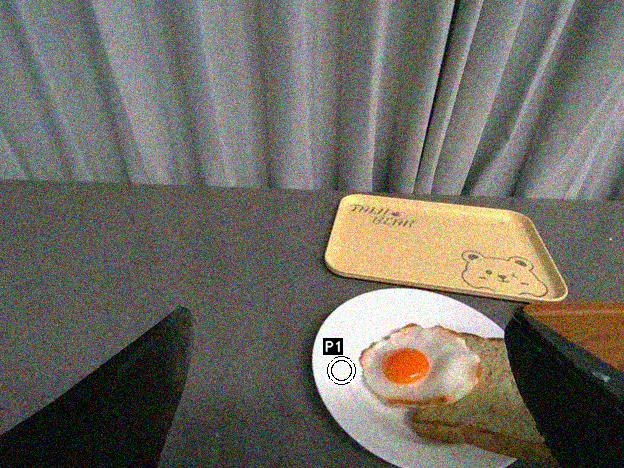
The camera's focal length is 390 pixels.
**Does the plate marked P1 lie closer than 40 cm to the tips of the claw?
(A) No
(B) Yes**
B

